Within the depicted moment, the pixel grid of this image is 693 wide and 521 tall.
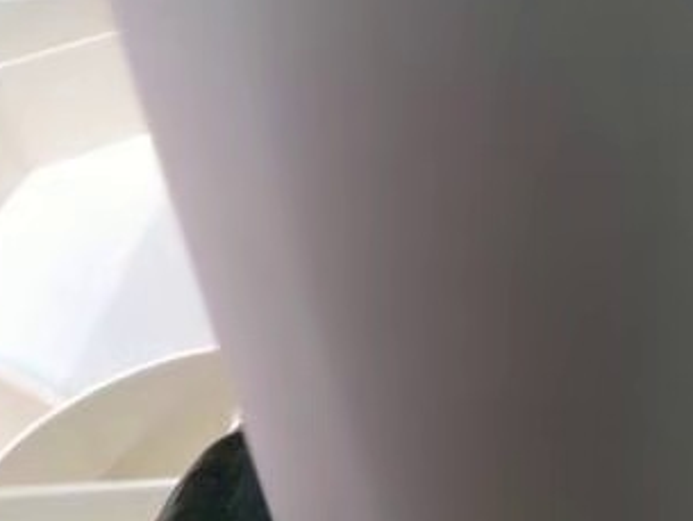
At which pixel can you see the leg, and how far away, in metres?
(564, 249), 0.048 metres

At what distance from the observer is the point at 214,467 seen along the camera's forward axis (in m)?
0.072

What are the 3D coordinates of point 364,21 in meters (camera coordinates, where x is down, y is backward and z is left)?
(-0.011, -0.046, -0.001)

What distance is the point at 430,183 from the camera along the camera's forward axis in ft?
0.158

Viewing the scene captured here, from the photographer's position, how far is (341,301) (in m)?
0.054

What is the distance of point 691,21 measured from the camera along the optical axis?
4.2 cm

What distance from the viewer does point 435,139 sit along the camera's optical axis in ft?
0.154

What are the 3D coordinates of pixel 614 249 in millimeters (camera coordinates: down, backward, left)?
(-1, -47, -14)

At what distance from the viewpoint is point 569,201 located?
47 millimetres

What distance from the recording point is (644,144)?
4.5 centimetres

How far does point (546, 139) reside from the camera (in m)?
0.045

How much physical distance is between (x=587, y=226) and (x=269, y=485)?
0.084 feet

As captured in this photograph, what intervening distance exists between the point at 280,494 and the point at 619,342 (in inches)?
0.89
